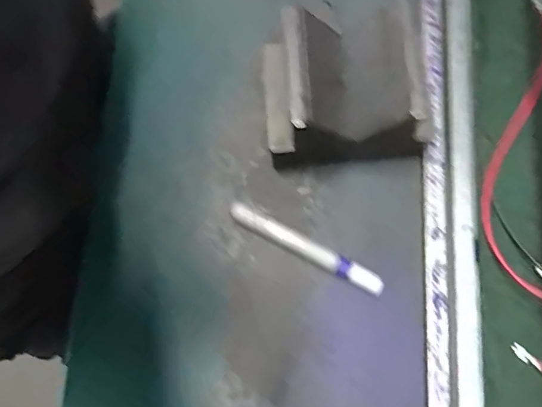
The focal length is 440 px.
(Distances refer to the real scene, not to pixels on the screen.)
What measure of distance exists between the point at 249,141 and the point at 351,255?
14.0 cm

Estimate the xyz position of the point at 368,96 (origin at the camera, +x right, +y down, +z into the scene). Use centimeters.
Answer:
(7.9, -8.5, 36.2)

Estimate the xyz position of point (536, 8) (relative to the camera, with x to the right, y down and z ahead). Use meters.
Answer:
(0.263, -0.191, 0.444)

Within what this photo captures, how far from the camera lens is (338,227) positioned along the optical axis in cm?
39.1

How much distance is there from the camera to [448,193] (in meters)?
0.39

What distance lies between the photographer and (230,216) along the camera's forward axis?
391 mm

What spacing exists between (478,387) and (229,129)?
313 mm

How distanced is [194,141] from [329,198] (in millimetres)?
137

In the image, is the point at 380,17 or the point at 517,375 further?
the point at 380,17

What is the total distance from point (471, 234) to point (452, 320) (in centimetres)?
7.8

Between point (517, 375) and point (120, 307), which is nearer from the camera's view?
point (517, 375)

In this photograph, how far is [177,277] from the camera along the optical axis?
39.1 cm

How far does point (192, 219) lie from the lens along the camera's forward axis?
397 mm

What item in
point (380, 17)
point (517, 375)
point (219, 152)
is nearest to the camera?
point (517, 375)

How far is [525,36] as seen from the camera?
43.3 cm

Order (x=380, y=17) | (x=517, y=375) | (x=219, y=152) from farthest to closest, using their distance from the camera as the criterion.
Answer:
1. (x=219, y=152)
2. (x=380, y=17)
3. (x=517, y=375)

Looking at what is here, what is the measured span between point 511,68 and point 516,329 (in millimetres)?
247

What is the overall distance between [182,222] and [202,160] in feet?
0.20

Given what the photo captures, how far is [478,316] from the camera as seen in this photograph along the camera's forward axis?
34.9 cm

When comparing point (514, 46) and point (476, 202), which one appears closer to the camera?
point (476, 202)

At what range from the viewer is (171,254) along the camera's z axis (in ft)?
1.29

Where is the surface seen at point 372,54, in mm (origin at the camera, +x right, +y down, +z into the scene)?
(83, -119, 368)

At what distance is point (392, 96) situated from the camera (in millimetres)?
345
